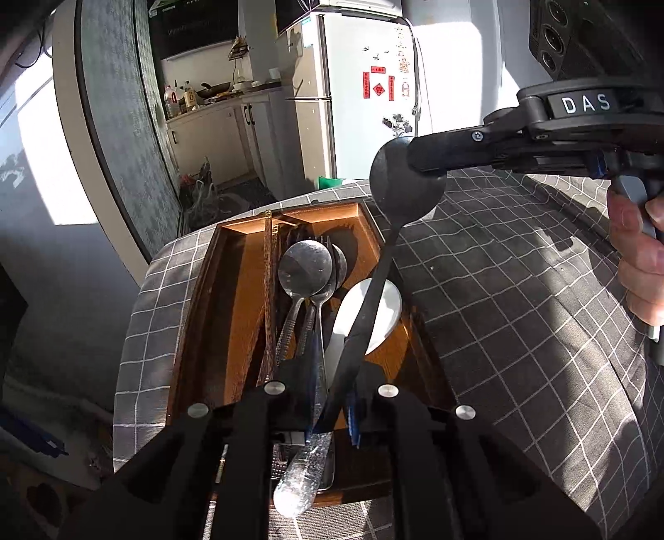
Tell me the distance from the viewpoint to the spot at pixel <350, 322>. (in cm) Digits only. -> 16.8
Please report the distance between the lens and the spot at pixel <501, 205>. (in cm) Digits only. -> 31.3
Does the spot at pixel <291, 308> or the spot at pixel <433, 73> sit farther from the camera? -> spot at pixel <433, 73>
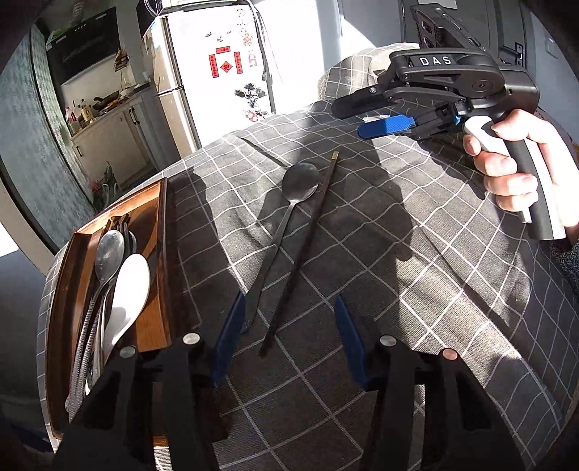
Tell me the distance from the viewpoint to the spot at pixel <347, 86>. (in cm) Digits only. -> 40.6
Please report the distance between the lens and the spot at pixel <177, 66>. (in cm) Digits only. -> 50.4
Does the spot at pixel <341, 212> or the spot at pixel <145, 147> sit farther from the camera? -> spot at pixel <145, 147>
